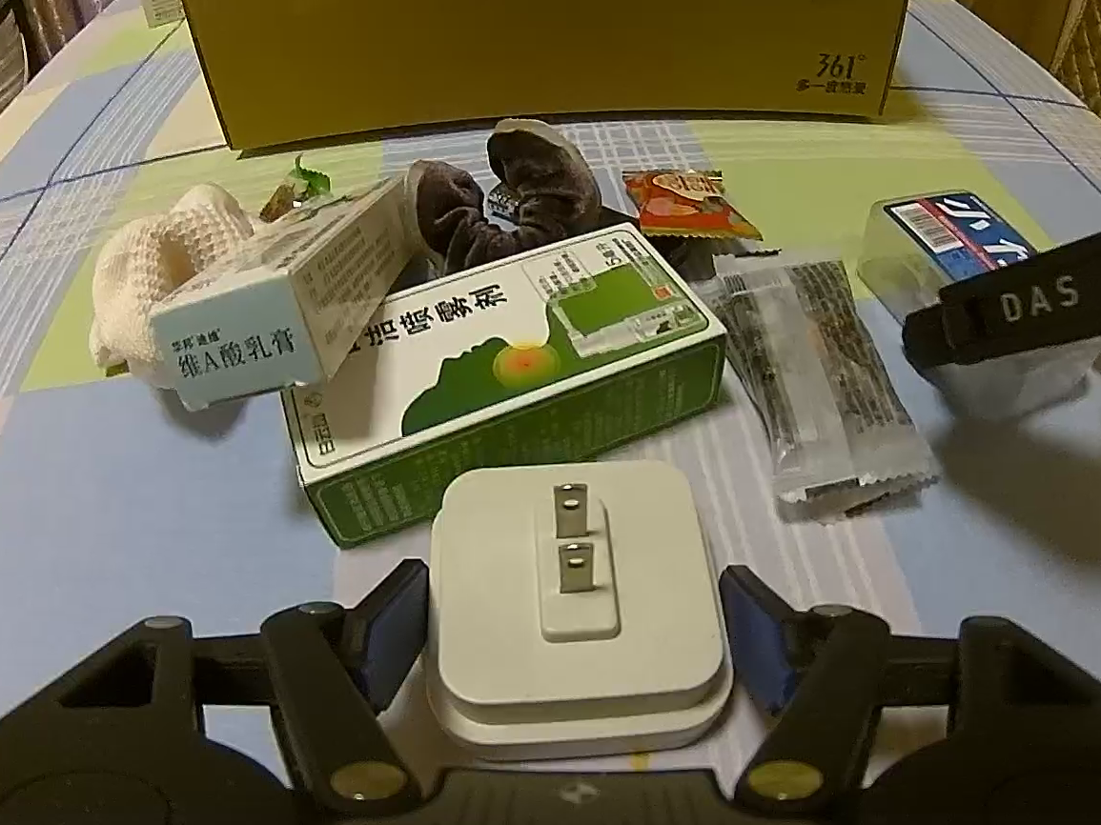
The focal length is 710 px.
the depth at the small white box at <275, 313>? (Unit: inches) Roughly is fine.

5 inches.

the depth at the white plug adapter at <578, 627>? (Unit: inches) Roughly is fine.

5 inches.

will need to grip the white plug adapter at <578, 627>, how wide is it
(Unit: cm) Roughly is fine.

6 centimeters.

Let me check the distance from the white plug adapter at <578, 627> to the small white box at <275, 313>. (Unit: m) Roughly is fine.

0.09 meters.

